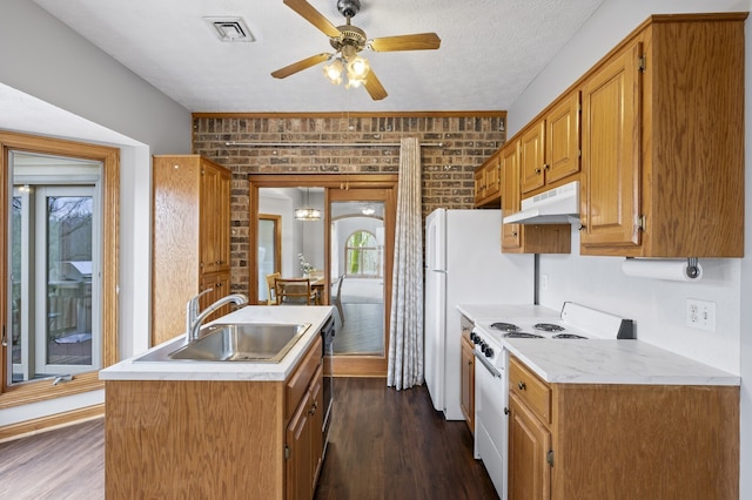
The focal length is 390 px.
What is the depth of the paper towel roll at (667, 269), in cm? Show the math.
Endpoints: (621, 269), (703, 270)
Physical span ≈ 32.6 cm
Span in pixels = sqrt((703 - 621)^2 + (270 - 269)^2) = 82 px
Distance from the camera = focal length * physical span / span in pixels = 390 * 32.6 / 82 = 155.0 cm
